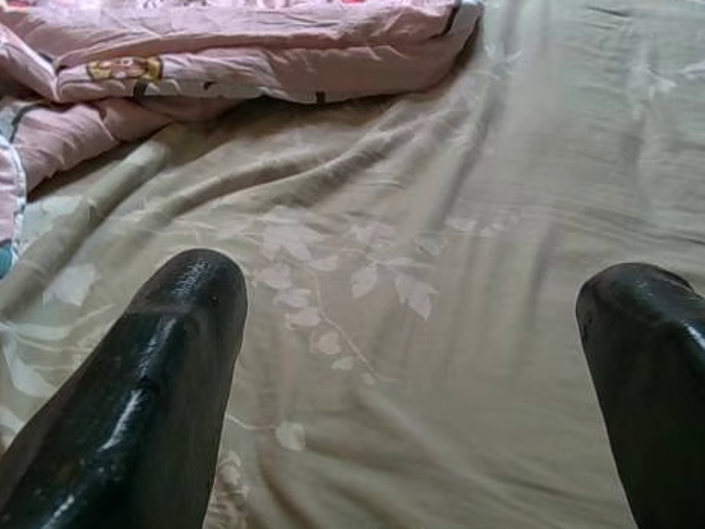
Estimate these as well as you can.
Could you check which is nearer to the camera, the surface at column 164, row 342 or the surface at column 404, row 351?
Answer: the surface at column 164, row 342
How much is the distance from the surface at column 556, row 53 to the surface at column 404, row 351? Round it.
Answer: 48 centimetres
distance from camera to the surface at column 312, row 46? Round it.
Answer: 61 centimetres
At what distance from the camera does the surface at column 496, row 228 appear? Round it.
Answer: 52 centimetres
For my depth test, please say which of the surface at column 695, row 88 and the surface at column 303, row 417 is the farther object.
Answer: the surface at column 695, row 88
